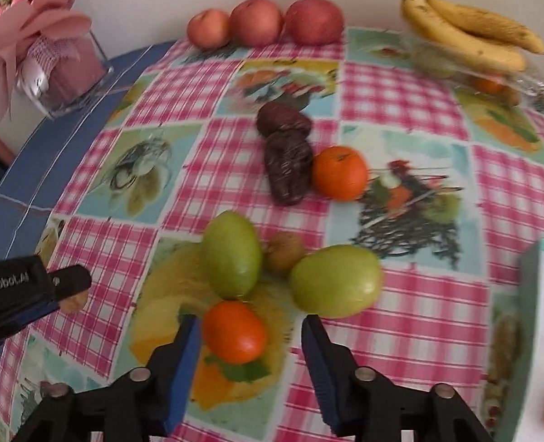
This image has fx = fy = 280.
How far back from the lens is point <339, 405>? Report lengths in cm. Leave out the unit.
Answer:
6.5
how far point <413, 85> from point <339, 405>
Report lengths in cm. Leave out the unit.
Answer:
30.2
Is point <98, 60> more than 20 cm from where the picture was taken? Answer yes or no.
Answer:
yes
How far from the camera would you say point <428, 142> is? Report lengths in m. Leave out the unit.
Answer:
0.204
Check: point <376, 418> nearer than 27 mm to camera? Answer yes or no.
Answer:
no
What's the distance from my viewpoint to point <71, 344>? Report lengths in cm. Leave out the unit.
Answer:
16.7
